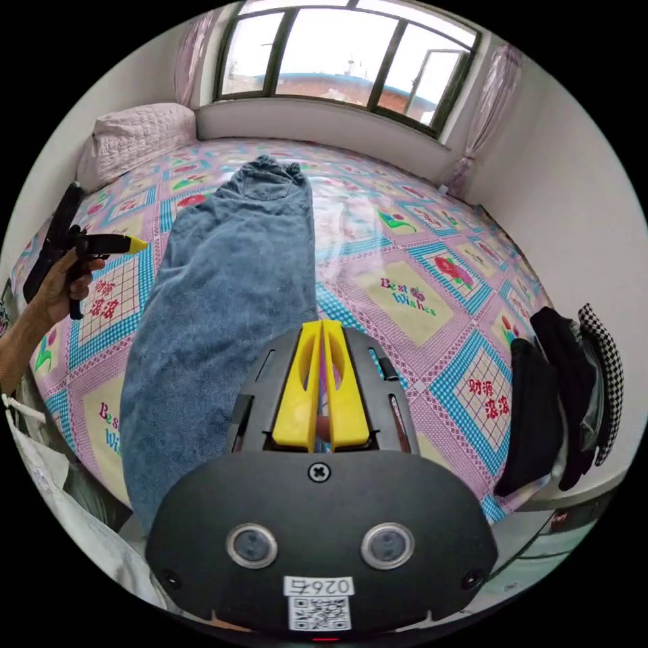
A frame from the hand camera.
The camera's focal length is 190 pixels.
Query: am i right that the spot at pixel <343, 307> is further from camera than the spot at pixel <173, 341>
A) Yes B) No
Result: A
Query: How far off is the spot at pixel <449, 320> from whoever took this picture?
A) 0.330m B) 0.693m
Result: A
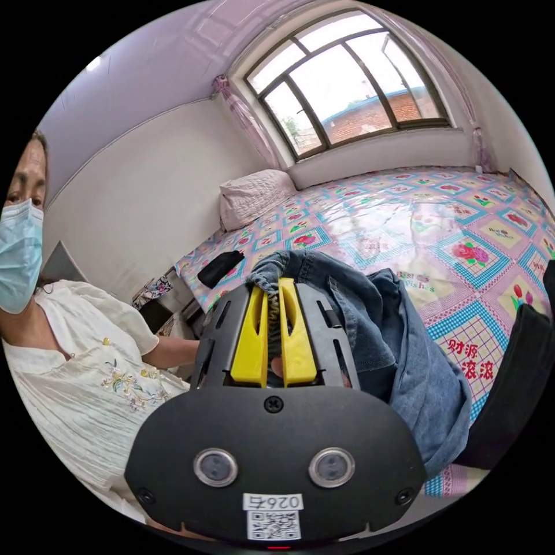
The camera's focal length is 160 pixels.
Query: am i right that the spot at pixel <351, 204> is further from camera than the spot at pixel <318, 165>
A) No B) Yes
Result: A
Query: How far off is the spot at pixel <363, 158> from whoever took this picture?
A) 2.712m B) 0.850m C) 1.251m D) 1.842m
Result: C
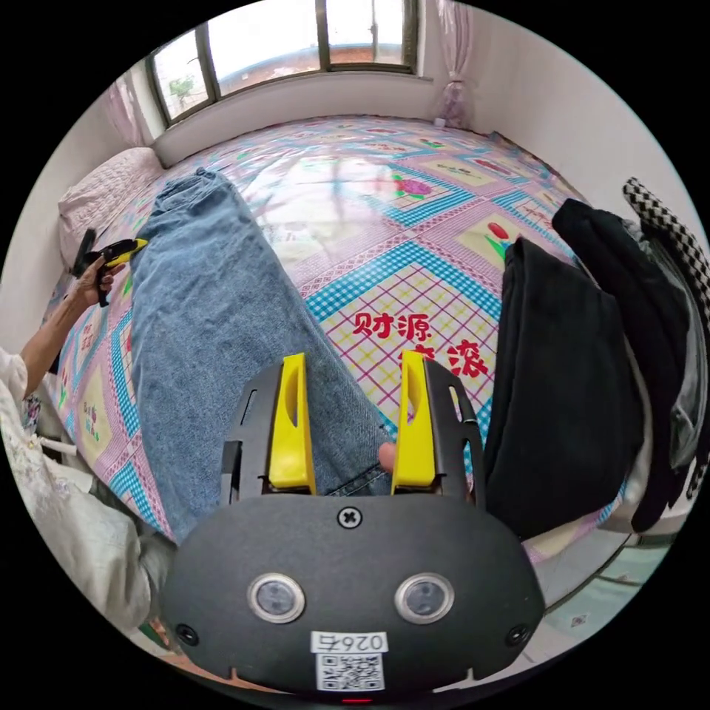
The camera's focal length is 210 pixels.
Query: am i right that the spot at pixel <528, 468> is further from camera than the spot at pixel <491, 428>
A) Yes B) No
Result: B
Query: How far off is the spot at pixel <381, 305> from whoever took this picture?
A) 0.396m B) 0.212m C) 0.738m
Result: B
